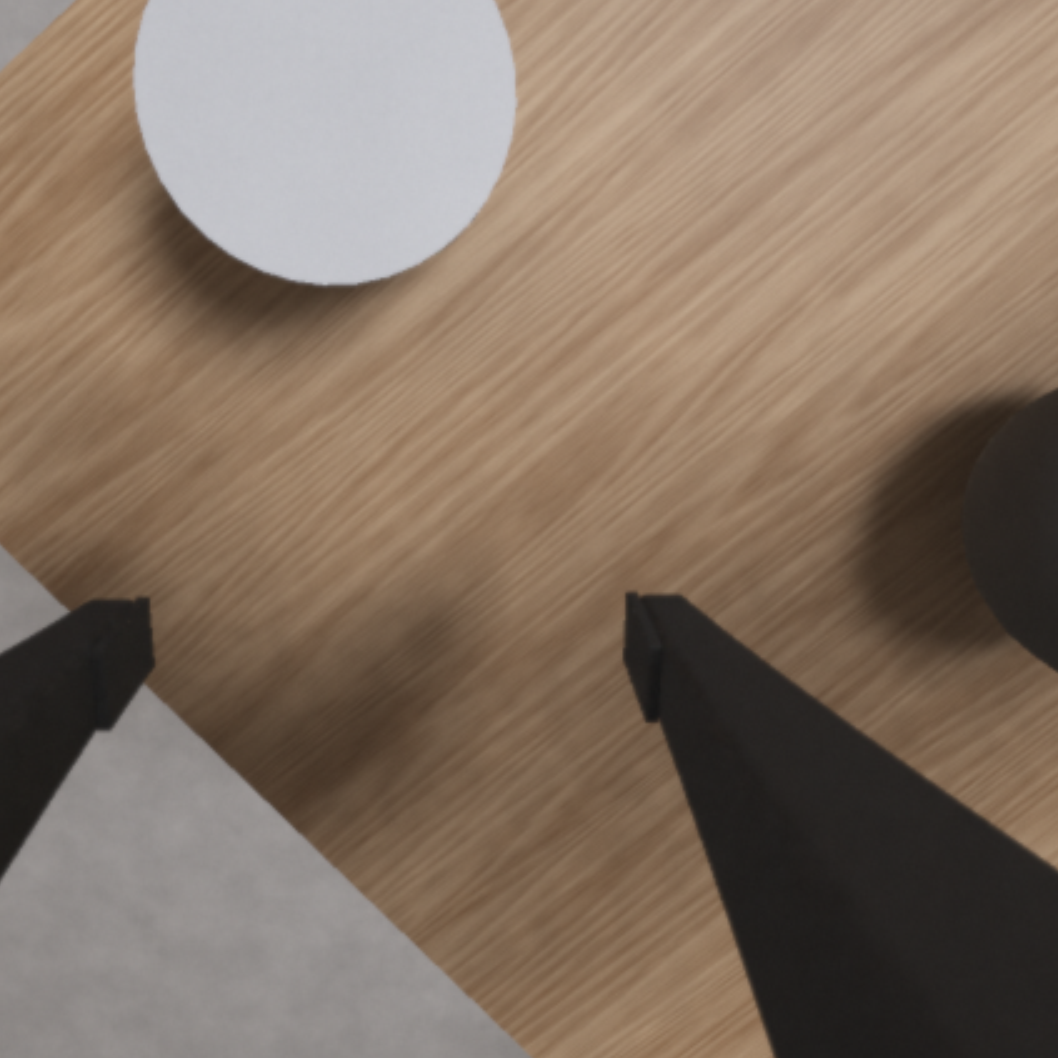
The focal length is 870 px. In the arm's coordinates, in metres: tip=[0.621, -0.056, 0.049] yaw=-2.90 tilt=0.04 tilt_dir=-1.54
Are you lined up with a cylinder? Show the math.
Cylinder: at (323, 86)
Where the gripper would land: (416, 480)
Gap right in the picture ≈ -0.009 m
Gap up in the picture ≈ 0.074 m
Picture right, in the arm's axes = (cos(yaw), sin(yaw)) = (cos(-2.90), sin(-2.90)) = (-0.971, -0.239)
Picture up, in the arm's axes = (-sin(yaw), cos(yaw)) = (0.239, -0.971)
Move = gap right × picture right + gap up × picture up = -0.009 × (-0.971, -0.239) + 0.074 × (0.239, -0.971) = (0.026, -0.070) m
Target = tip + move = (0.621, -0.056) + (0.026, -0.070) = (0.647, -0.126) m
Distance to move = √(0.026² + (-0.070)²) = 0.075 m
Lined up (within 0.02 m)? 0.075 ≥ 0.02, so no
